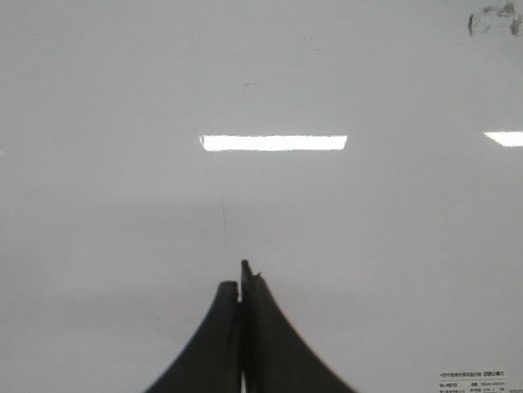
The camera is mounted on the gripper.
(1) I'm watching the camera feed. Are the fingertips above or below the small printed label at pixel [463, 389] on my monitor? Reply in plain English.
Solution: The fingertips appear above the small printed label at pixel [463, 389] in the frame.
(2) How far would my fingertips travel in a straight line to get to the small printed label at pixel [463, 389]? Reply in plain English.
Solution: 313 millimeters away.
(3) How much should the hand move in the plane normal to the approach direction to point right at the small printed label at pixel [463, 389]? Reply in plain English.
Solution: Go 173 millimeters to the right and 194 millimeters down.
